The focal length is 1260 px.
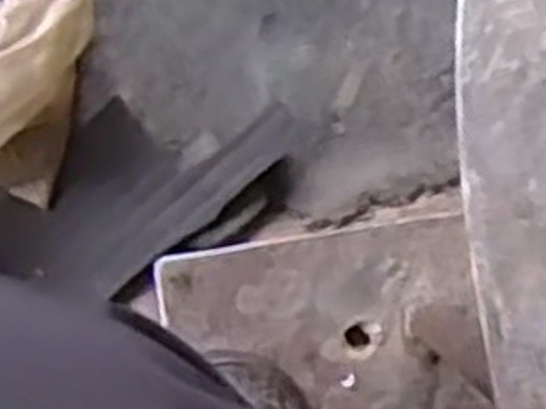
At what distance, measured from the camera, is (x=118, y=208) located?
0.582 metres

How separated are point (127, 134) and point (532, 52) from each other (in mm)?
348

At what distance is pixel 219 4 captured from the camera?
0.585 metres

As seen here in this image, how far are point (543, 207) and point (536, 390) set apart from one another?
0.035 metres

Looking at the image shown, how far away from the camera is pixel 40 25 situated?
0.515 metres

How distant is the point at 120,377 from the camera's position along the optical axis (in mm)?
203

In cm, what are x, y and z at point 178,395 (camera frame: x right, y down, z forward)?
(-1.5, 3.1, 20.5)

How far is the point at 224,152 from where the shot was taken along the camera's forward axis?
58.2 cm

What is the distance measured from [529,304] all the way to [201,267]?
13.49 inches

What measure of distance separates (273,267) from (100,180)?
90 mm

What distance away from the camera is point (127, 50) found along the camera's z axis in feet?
1.907

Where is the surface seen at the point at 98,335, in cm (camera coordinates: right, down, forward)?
(-2.9, 2.2, 20.9)

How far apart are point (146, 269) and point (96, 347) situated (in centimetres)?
37.3

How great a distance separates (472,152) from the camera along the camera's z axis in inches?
9.72

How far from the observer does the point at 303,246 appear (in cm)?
58.0

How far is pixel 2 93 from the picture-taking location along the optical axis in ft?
1.731

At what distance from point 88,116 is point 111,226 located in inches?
2.04

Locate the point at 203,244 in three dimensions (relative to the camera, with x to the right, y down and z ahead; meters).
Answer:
(-0.032, 0.018, 0.577)
